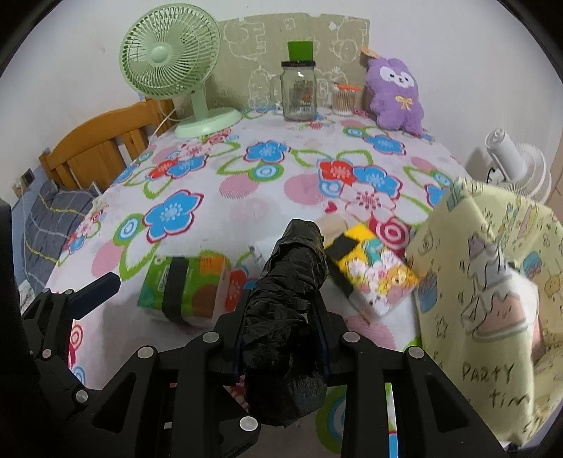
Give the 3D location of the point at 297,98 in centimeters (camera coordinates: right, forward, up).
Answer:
(3.7, 37.2, 29.1)

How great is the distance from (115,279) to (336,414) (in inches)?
7.62

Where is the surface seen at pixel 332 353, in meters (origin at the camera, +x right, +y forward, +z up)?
(0.019, 0.070, -0.041)

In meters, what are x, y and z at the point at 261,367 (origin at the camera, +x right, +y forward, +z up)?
(-0.007, 0.071, -0.047)

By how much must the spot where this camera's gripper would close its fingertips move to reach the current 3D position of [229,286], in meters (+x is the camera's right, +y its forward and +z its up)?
(-0.043, 0.048, -0.001)

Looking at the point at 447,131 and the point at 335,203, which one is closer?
the point at 335,203

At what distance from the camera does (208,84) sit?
18.22 inches

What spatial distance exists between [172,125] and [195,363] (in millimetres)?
673

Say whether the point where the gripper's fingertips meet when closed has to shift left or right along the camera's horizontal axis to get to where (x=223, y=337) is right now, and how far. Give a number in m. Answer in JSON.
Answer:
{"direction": "left", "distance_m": 0.024}

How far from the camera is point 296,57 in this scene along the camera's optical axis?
1.033 feet

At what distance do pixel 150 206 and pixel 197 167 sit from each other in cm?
10.0

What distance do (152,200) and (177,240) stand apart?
0.355 ft

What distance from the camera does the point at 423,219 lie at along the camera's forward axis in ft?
0.693

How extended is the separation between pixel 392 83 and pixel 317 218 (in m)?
0.406

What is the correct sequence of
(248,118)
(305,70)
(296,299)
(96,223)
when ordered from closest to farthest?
(296,299) → (96,223) → (305,70) → (248,118)

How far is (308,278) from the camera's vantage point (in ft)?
0.315

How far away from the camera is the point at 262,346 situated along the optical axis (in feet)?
0.247

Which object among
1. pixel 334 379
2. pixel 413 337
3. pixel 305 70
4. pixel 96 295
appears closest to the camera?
pixel 334 379

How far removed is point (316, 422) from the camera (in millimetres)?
104

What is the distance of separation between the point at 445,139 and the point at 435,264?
0.663m

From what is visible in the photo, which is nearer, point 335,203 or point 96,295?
point 96,295

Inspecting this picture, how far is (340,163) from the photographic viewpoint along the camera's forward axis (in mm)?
291

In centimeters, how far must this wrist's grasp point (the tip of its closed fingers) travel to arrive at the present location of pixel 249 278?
5.9

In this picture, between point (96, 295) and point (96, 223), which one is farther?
point (96, 223)

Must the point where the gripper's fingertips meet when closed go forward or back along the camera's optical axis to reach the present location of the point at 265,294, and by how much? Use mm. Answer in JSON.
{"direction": "back", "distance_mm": 40}

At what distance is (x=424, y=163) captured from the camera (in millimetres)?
295

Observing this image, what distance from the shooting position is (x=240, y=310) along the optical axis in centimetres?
9.7
